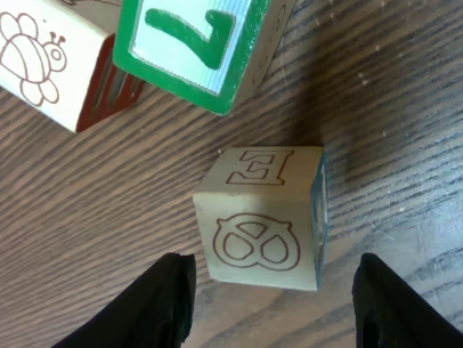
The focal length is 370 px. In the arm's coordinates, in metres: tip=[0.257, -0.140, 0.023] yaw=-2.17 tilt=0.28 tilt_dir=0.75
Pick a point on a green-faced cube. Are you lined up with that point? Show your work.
Green-faced cube: pixel (208, 1)
Going straight down, the gripper lands at: (258, 273)
Offset right in the image ≈ -0.011 m
Offset up in the image ≈ 0.065 m
Image right, in the arm's axes = (cos(yaw), sin(yaw)) = (cos(-2.17), sin(-2.17)) = (-0.564, -0.826)
Image up, in the arm's axes = (-sin(yaw), cos(yaw)) = (0.826, -0.564)
Move = offset right · image right + offset up · image up = -0.011 · (-0.564, -0.826) + 0.065 · (0.826, -0.564) = (0.060, -0.028) m
New position = tip + move = (0.257, -0.140) + (0.060, -0.028) = (0.317, -0.168) m
Length of the move = √(0.060² + (-0.028)²) = 0.066 m
Lined up (within 0.02 m)? 0.066 ≥ 0.02, so no
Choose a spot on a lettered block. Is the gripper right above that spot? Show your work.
Lettered block: pixel (261, 192)
Going straight down, the gripper lands at: (258, 273)
Offset right in the image ≈ -0.001 m
Offset up in the image ≈ 0.022 m
Image right, in the arm's axes = (cos(yaw), sin(yaw)) = (cos(-2.17), sin(-2.17)) = (-0.564, -0.826)
Image up, in the arm's axes = (-sin(yaw), cos(yaw)) = (0.826, -0.564)
Move = offset right · image right + offset up · image up = -0.001 · (-0.564, -0.826) + 0.022 · (0.826, -0.564) = (0.019, -0.012) m
New position = tip + move = (0.257, -0.140) + (0.019, -0.012) = (0.276, -0.152) m
Length of the move = √(0.019² + (-0.012)²) = 0.022 m
Lined up (within 0.02 m)? 0.022 ≥ 0.02, so no
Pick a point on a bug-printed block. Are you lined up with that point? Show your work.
Bug-printed block: pixel (53, 9)
Going straight down, the gripper lands at: (258, 273)
Offset right in the image ≈ -0.049 m
Offset up in the image ≈ 0.063 m
Image right, in the arm's axes = (cos(yaw), sin(yaw)) = (cos(-2.17), sin(-2.17)) = (-0.564, -0.826)
Image up, in the arm's axes = (-sin(yaw), cos(yaw)) = (0.826, -0.564)
Move = offset right · image right + offset up · image up = -0.049 · (-0.564, -0.826) + 0.063 · (0.826, -0.564) = (0.080, 0.005) m
New position = tip + move = (0.257, -0.140) + (0.080, 0.005) = (0.337, -0.135) m
Length of the move = √(0.080² + 0.005²) = 0.080 m
Lined up (within 0.02 m)? 0.080 ≥ 0.02, so no
